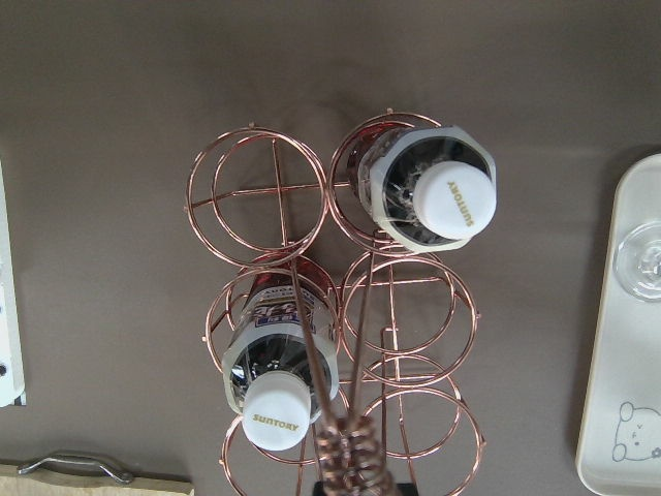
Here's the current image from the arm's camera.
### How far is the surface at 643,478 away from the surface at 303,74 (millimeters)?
472

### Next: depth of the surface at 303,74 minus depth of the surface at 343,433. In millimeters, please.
241

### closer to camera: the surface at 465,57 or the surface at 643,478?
surface at 465,57

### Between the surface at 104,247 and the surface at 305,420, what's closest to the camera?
surface at 305,420

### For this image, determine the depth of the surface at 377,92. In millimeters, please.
386

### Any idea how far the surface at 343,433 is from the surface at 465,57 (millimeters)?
325

